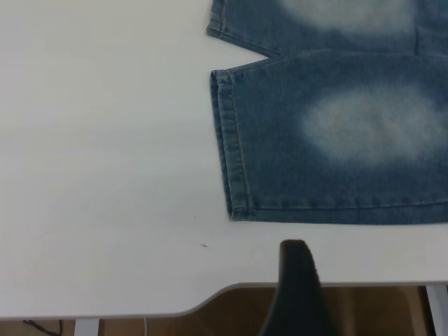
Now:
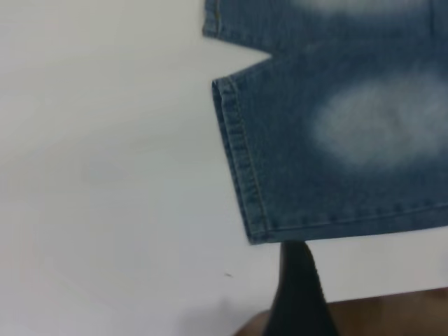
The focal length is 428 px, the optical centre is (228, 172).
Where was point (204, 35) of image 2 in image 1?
[207, 34]
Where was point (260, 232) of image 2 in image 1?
[241, 207]
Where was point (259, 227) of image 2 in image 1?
[241, 203]
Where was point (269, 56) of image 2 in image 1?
[265, 58]
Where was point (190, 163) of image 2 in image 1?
[181, 142]
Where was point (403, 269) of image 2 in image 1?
[378, 260]
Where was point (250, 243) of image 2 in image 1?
[230, 219]
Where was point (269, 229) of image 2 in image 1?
[251, 206]
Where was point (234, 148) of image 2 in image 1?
[225, 131]
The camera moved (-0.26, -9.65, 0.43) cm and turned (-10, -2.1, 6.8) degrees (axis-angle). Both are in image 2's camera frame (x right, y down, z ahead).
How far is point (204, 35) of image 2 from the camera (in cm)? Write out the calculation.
Same point in image 1: (207, 34)
Lens distortion: small
With the camera's turn undone = (207, 34) rotated by (10, 2.1, -6.8) degrees = (200, -51)
Disparity in y = -51 - 35 = -86 px
Pixels from centre = -51 - 172 = -223 px
Depth = (focal length * move down - pixels from centre * move ahead) / disparity = (428 * (-9.65) - (-223) * 0.43) / (-86) = (-4130.2 - (-95.89)) / (-86) = -4034.31 / (-86) = 46.9 cm
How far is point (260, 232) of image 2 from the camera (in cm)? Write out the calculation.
Same point in image 1: (241, 207)
Lens distortion: small
With the camera's turn undone = (241, 207) rotated by (10, 2.1, -6.8) degrees = (256, 130)
Disparity in y = 130 - 232 = -102 px
Pixels from centre = 130 - 172 = -42 px
Depth = (focal length * move down - pixels from centre * move ahead) / disparity = (428 * (-9.65) - (-42) * 0.43) / (-102) = (-4130.2 - (-18.06)) / (-102) = -4112.14 / (-102) = 40.3 cm
